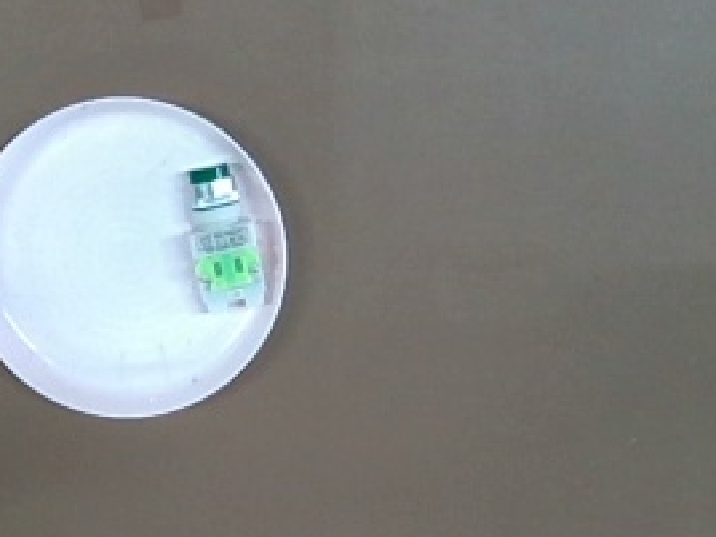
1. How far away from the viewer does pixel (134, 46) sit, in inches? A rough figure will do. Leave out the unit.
23
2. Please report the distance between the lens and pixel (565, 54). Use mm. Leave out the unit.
609
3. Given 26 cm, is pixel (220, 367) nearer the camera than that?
No
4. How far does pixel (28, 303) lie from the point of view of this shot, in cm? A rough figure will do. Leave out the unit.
58
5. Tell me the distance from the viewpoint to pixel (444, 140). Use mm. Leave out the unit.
607
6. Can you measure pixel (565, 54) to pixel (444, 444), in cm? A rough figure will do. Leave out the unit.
24
